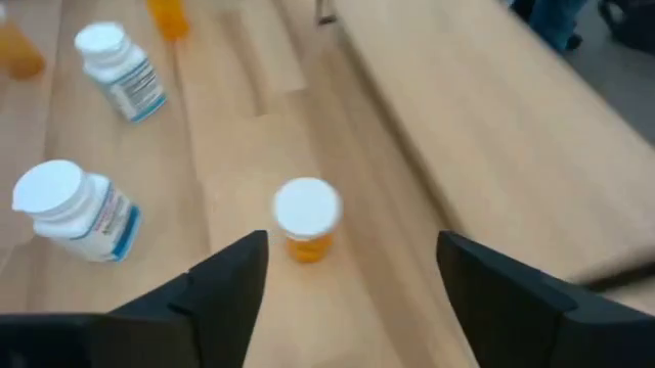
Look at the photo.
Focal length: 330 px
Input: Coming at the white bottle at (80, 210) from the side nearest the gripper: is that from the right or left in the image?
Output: Right
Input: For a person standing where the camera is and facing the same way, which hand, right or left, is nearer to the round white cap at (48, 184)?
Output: Left
